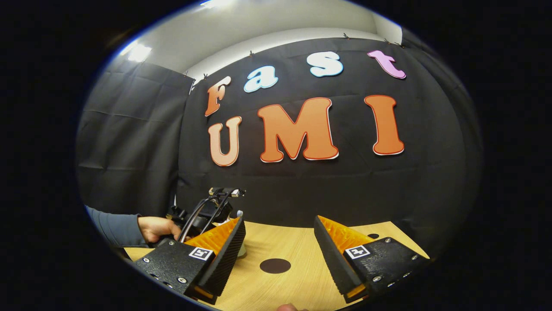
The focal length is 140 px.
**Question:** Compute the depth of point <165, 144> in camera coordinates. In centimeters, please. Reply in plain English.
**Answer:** From the viewpoint of this photo, point <165, 144> is 81.7 centimetres away.

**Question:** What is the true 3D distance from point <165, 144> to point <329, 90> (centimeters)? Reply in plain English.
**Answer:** The 3D distance between point <165, 144> and point <329, 90> comes to 118.0 centimetres.

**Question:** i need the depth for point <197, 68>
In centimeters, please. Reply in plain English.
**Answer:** Measured from the camera, point <197, 68> is 107.4 centimetres away.

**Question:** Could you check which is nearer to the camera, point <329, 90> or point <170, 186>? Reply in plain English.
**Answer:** Between point <329, 90> and point <170, 186>, the one closer to the camera is point <329, 90>.

